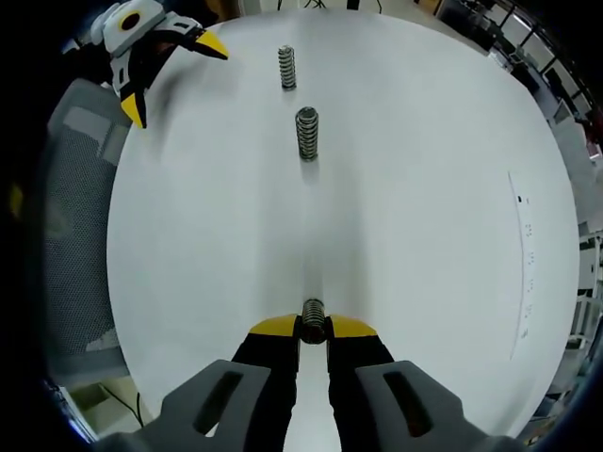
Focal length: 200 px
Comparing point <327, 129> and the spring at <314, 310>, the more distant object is point <327, 129>.
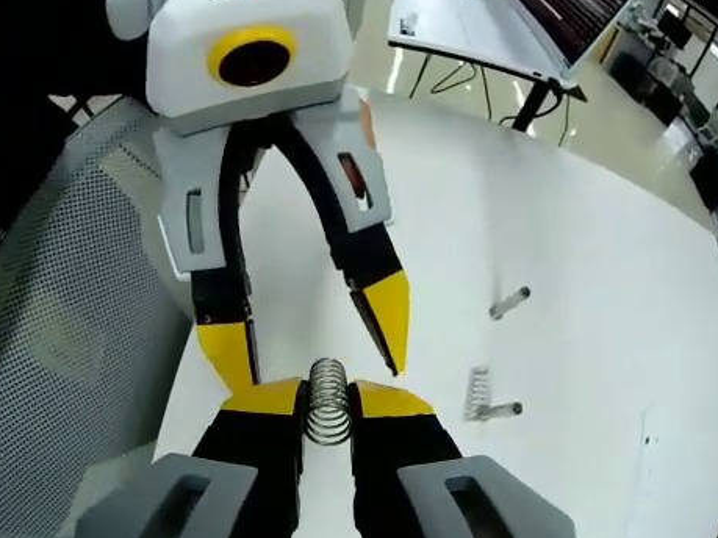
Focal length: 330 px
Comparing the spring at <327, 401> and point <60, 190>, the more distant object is point <60, 190>.
